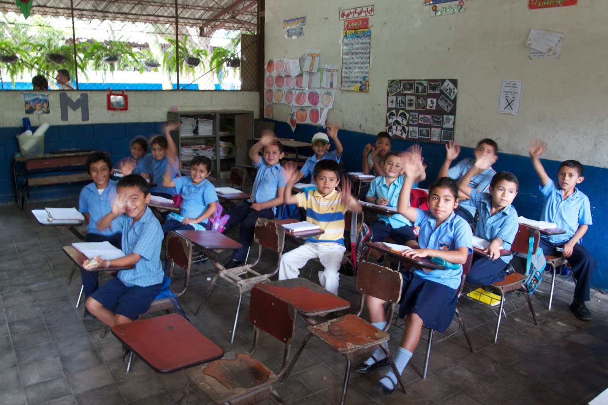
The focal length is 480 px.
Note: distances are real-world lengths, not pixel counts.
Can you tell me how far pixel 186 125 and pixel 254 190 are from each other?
3.41 meters

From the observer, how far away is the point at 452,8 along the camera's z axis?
16.9 ft

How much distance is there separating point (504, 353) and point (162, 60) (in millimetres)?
6568

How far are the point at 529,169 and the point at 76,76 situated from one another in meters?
5.97

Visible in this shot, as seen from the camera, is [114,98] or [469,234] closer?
[469,234]

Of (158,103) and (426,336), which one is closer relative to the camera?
(426,336)

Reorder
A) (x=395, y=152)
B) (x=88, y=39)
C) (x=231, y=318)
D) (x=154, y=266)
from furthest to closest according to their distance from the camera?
(x=88, y=39), (x=395, y=152), (x=231, y=318), (x=154, y=266)

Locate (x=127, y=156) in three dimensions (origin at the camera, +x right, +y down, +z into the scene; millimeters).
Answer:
(-2673, -699, 7320)

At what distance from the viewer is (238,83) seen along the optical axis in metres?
8.36

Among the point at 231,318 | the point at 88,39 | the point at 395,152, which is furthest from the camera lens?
the point at 88,39

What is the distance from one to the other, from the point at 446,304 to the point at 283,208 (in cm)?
228

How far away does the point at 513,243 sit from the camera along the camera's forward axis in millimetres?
3525

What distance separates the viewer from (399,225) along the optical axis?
4.11 m

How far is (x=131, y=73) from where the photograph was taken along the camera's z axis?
7.39 m

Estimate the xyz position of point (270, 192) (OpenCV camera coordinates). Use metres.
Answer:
(-0.32, -0.09, 4.70)

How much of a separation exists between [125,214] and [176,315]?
109 centimetres

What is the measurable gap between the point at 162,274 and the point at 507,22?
3969 millimetres

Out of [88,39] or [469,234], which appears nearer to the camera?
[469,234]

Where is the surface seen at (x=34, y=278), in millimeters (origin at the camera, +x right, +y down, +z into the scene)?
(-2284, 646, 4102)

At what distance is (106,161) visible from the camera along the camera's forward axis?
3.71 m

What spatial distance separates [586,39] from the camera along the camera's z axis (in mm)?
4094

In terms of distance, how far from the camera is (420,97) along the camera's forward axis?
5.57 m

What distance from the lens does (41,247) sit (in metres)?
4.86
